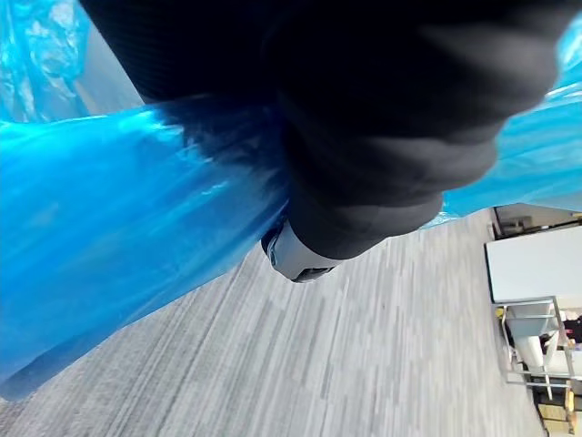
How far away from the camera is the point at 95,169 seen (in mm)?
77

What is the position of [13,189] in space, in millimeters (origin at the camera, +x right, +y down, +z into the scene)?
(-73, -10, 71)

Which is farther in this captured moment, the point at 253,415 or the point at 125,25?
the point at 253,415

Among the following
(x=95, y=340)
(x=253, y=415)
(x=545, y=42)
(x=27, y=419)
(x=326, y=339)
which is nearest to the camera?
(x=545, y=42)

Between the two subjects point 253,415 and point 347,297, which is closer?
point 253,415

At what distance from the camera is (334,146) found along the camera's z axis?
0.063 meters

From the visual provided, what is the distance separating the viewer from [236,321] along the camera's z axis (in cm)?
74.8

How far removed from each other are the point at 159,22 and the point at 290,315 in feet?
2.975

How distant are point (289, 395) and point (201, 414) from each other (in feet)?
0.962

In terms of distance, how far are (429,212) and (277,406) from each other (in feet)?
2.849

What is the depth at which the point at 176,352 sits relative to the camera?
613 mm

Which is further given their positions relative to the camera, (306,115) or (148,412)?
(148,412)

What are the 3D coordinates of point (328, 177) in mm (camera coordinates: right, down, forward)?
(8, -13, 72)

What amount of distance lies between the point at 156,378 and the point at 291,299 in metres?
0.448

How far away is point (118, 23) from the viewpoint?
64mm

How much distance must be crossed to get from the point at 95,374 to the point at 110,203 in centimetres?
59.3

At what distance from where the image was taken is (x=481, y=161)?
0.204 ft

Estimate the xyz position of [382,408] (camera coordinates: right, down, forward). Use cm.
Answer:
(35.0, 74.6, 113.8)

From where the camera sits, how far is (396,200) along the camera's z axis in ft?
0.258

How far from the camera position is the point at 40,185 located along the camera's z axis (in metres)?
0.073

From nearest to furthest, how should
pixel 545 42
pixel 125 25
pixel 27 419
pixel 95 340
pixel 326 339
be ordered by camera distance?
1. pixel 545 42
2. pixel 125 25
3. pixel 95 340
4. pixel 27 419
5. pixel 326 339

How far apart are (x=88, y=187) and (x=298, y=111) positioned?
6.3 centimetres

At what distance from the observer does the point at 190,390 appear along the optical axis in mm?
618
